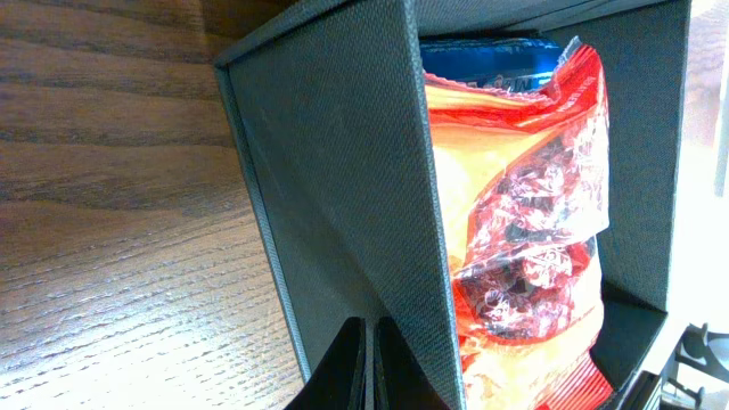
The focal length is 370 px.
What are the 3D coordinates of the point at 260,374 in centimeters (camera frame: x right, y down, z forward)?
(-4.1, 6.5, 14.1)

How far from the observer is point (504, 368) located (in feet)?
0.380

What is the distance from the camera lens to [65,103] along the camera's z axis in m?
0.095

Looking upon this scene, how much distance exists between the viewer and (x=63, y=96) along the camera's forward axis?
9.5 centimetres

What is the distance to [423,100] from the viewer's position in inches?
2.56

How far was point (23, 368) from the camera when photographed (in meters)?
0.096

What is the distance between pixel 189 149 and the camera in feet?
0.379

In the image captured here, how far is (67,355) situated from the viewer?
102mm

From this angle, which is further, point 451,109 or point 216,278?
point 216,278

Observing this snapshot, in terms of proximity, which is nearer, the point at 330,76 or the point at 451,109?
the point at 330,76

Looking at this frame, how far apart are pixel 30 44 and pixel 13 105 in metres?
0.015

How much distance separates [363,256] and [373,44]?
1.90 inches

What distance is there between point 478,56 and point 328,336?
110mm

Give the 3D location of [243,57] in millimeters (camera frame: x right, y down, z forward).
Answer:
(-35, -42, 105)

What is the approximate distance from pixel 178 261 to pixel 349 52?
0.286 ft

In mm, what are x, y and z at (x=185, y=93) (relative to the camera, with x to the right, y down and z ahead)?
(-56, -34, 113)

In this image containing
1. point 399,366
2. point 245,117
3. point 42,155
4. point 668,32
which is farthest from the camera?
point 668,32

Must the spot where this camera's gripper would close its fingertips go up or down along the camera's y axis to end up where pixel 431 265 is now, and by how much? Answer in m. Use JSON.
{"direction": "up", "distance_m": 0.021}

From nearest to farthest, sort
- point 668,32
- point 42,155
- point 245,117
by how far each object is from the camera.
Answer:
point 42,155 < point 245,117 < point 668,32

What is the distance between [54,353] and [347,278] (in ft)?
0.271

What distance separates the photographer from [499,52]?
137 millimetres

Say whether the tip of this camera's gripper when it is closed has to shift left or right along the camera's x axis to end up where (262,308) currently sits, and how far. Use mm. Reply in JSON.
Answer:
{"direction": "left", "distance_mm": 38}

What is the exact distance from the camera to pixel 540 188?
11.9 centimetres

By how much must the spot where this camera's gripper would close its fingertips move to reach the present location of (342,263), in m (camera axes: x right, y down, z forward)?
(-0.006, -0.018, 0.005)

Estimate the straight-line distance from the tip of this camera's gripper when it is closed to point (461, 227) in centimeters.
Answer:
4.0

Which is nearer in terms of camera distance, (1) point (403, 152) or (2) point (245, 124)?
(1) point (403, 152)

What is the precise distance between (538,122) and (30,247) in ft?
0.481
